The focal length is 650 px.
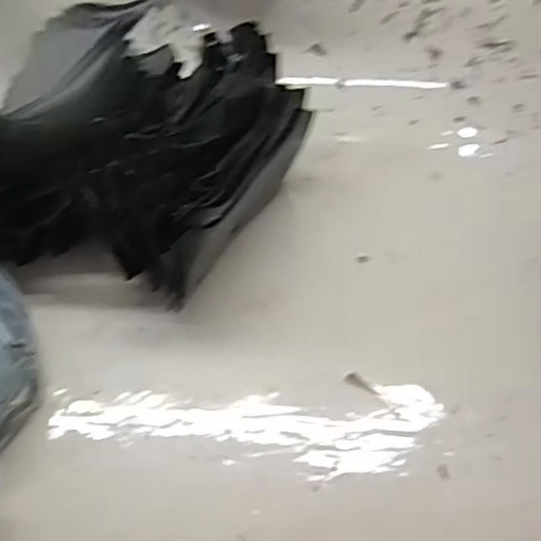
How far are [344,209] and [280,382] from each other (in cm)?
18.3

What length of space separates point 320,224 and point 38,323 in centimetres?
24.2

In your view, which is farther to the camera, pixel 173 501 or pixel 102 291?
pixel 102 291

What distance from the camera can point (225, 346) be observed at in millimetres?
471

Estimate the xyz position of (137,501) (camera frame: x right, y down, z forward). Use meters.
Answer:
(-0.083, 0.145, 0.391)

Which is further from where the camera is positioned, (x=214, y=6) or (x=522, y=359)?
(x=214, y=6)

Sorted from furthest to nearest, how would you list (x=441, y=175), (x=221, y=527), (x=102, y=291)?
(x=441, y=175)
(x=102, y=291)
(x=221, y=527)

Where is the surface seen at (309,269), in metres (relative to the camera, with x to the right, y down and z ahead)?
(0.029, 0.002, 0.524)

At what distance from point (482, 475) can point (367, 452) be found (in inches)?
2.84

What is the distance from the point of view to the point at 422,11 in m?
0.66

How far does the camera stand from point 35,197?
48.4 centimetres

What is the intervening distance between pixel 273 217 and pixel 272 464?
223 millimetres

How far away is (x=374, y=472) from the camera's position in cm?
40.7

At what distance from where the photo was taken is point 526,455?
1.400 ft

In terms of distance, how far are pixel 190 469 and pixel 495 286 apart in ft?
0.90

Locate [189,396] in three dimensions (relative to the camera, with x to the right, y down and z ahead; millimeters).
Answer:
(-57, 88, 440)

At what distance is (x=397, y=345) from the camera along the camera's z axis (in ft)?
1.58

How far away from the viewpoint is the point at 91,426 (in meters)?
0.42

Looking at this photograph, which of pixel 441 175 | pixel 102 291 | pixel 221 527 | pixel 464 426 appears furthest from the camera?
pixel 441 175

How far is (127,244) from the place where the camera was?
0.47m

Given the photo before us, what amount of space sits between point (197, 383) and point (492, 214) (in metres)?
0.29

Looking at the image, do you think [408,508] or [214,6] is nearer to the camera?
[408,508]

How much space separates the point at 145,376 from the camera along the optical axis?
0.45 metres
